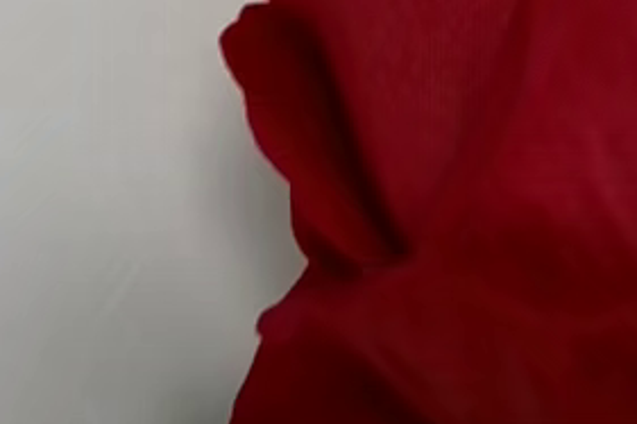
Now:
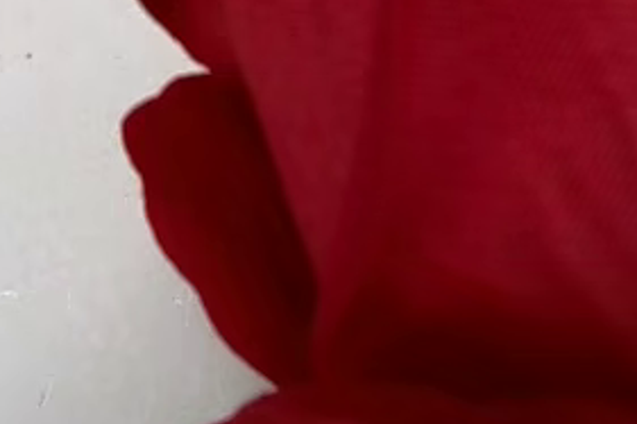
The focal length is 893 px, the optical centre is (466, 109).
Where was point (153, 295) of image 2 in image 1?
[154, 169]
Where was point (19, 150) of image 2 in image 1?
[47, 28]
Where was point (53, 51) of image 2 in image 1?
out of view
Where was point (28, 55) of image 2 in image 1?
out of view
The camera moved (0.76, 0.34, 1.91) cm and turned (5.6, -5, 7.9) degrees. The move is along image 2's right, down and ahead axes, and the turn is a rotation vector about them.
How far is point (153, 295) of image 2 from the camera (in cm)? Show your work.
In image 1: (154, 169)
Lens distortion: small
With the camera's turn undone = (154, 169) rotated by (-5.6, 5, -7.9) degrees = (252, 291)
Disparity in x = 252 - 153 = 99 px
Pixels from centre = 252 - 466 = -214 px
Depth = (focal length * move right - pixels from centre * move ahead) / disparity = (893 * 0.76 - (-214) * 1.91) / 99 = (678.68 - (-408.74)) / 99 = 1087.42 / 99 = 11.0 cm
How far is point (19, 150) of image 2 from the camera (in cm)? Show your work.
In image 1: (47, 28)
Lens distortion: small
With the camera's turn undone = (47, 28) rotated by (-5.6, 5, -7.9) degrees = (138, 168)
Disparity in x = 138 - 19 = 119 px
Pixels from centre = 138 - 466 = -328 px
Depth = (focal length * move right - pixels from centre * move ahead) / disparity = (893 * 0.76 - (-328) * 1.91) / 119 = (678.68 - (-626.48)) / 119 = 1305.16 / 119 = 11.0 cm
